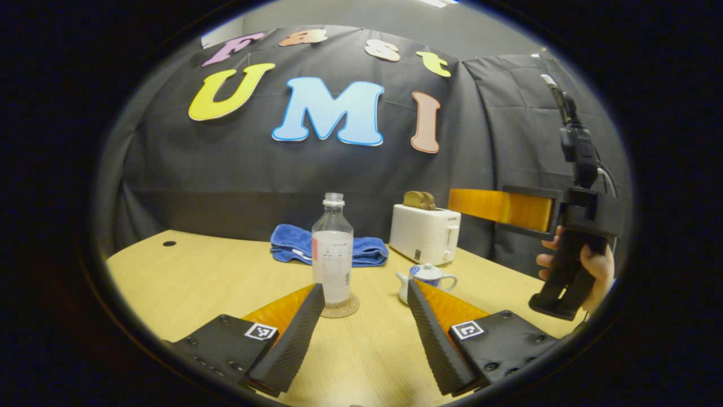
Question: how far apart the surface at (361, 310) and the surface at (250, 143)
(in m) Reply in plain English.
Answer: distance from the surface at (361, 310) to the surface at (250, 143) is roughly 0.620 m

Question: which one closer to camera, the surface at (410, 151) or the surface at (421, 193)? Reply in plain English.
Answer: For the surface at (410, 151) versus the surface at (421, 193), closer to the camera is the surface at (421, 193).

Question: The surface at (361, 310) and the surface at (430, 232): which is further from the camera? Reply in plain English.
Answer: Of the pair the surface at (361, 310) and the surface at (430, 232), the one farther out is the surface at (430, 232).

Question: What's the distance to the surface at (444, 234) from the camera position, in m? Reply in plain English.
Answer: The estimated depth of the surface at (444, 234) from the camera is 0.461 m.

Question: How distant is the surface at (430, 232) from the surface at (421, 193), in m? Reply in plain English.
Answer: The direct distance between the surface at (421, 193) and the surface at (430, 232) works out to 0.145 m.

